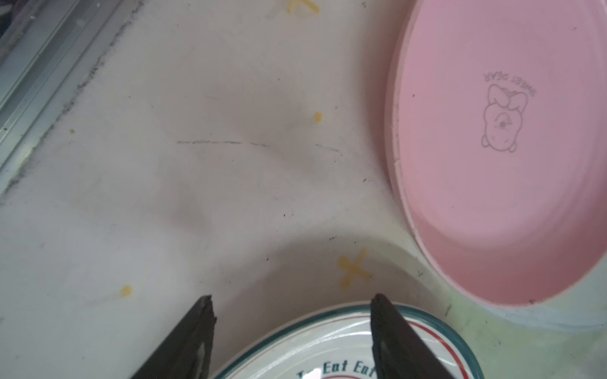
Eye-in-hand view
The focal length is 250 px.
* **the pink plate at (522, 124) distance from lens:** 0.165 meters
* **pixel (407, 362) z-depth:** 0.073 meters
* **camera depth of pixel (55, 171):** 0.098 meters
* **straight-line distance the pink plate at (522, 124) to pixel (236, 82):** 0.179 meters
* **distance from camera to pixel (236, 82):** 0.112 meters
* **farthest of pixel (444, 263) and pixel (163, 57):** Pixel (444, 263)
